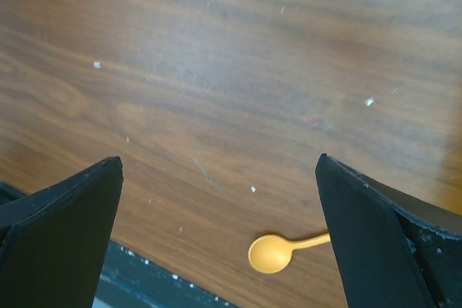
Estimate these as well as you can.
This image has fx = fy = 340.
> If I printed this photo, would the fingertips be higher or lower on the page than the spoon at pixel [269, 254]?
higher
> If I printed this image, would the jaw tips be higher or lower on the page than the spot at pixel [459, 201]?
higher
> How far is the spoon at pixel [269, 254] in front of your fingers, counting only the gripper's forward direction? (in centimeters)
3.8 centimeters
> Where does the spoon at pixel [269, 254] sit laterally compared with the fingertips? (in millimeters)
51 millimeters right
